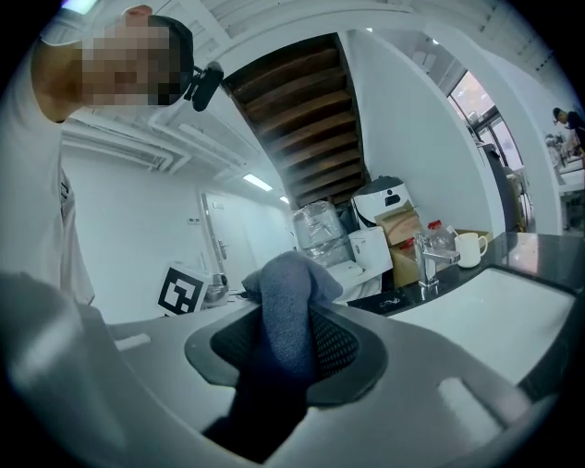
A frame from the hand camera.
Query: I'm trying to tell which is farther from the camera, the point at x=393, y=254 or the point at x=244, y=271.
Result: The point at x=244, y=271.
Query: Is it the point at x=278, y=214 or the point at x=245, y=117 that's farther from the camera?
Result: The point at x=278, y=214.
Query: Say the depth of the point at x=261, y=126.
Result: 4.5 ft.
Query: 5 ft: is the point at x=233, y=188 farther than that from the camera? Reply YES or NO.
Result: YES.
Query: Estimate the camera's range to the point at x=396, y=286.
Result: 3.2 ft.
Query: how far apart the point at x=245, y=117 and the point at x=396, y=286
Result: 7.3 ft.
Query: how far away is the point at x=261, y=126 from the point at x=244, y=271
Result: 7.7 ft.
